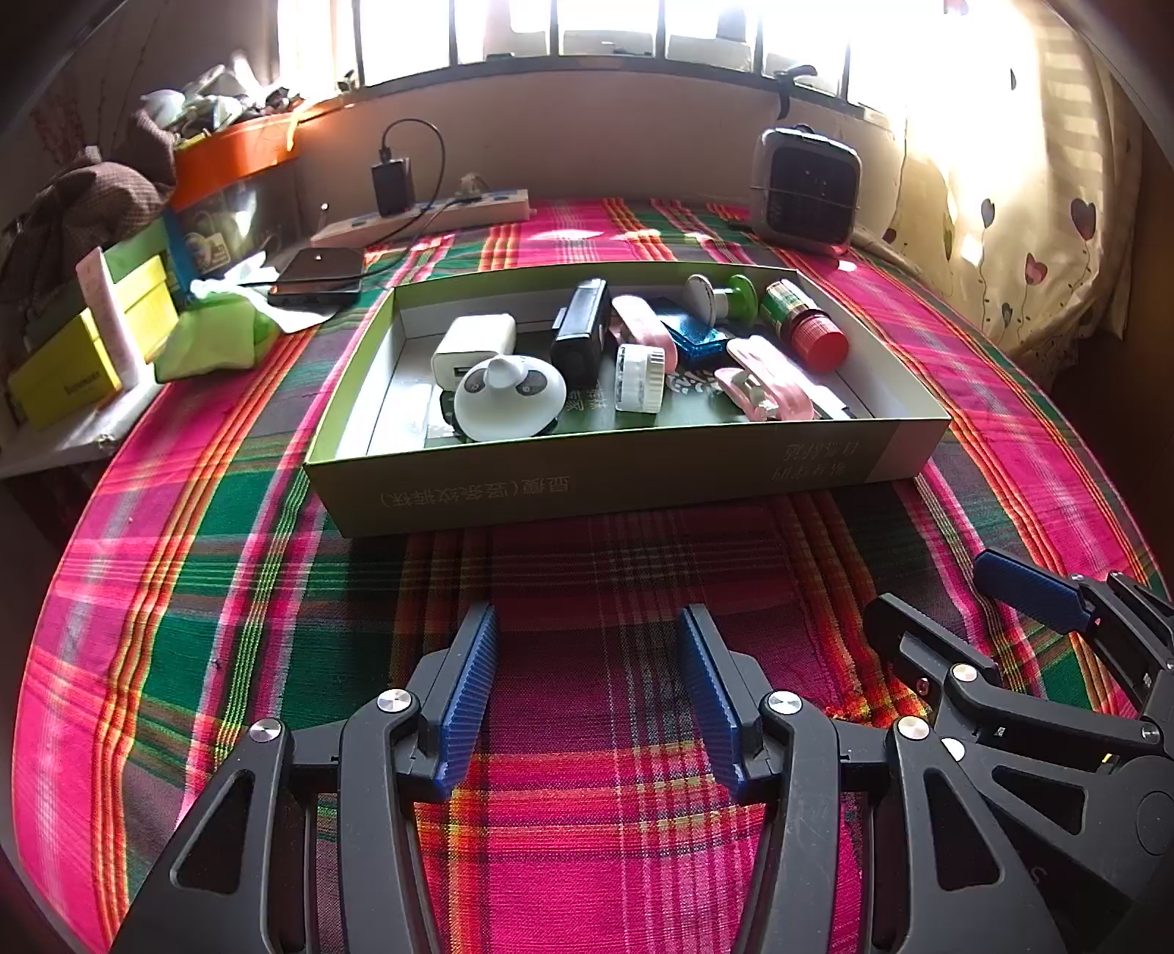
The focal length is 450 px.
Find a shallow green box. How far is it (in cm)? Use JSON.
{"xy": [385, 465], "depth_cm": 12.1}
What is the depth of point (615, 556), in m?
0.144
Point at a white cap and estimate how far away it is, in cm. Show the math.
Position in the image: (637, 362)
Endpoints: (638, 412), (642, 345)
Size in the image = sqrt((642 - 638)**2 + (412 - 345)**2) = 67 px
True size ~ 2.7 cm
Depth = focal length * true size / size in the image = 450 * 2.7 / 67 = 18.1 cm
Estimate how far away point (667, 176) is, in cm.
50.3
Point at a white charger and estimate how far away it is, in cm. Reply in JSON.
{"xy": [475, 339], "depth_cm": 19.2}
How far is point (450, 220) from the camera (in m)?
0.406
